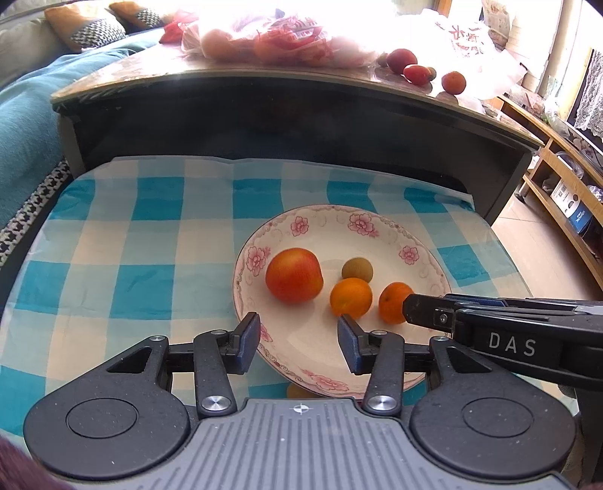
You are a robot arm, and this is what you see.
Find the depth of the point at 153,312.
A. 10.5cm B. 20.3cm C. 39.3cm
B
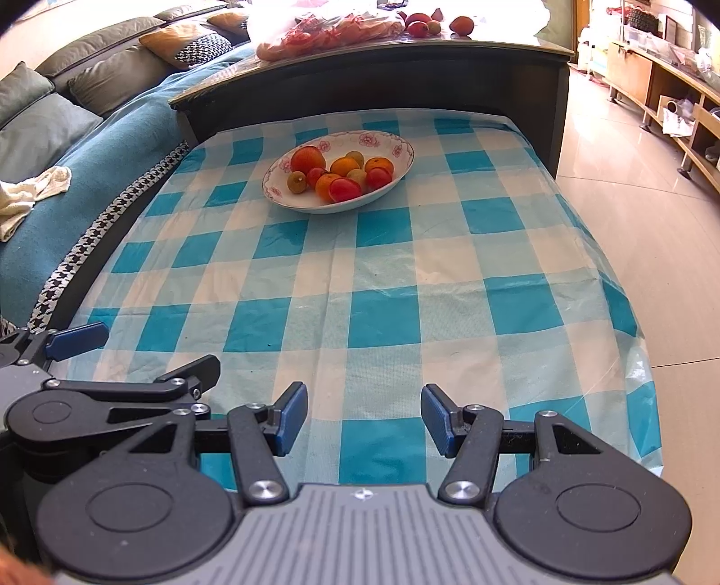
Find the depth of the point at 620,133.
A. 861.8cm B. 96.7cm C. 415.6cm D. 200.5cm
B
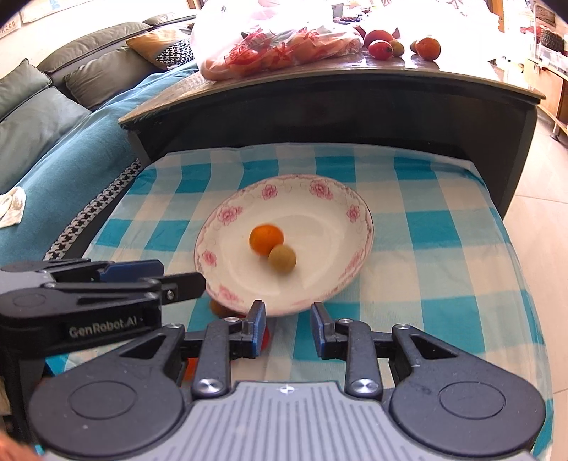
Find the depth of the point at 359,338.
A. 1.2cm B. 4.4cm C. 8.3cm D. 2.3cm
C
